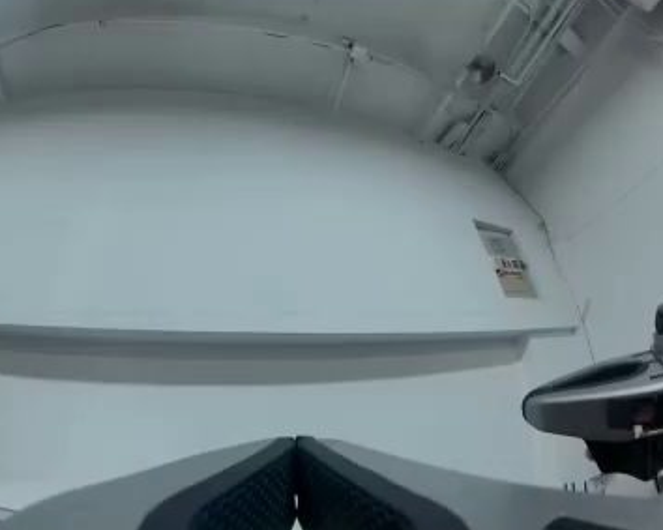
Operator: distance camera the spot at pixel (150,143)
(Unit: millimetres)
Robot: 1249
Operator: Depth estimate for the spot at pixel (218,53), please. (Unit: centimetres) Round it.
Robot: 150
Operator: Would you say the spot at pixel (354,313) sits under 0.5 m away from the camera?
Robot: no
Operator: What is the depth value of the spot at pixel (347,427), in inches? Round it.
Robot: 39
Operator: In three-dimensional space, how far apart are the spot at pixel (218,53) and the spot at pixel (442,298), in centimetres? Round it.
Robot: 193
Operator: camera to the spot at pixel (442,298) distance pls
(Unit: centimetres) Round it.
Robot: 134
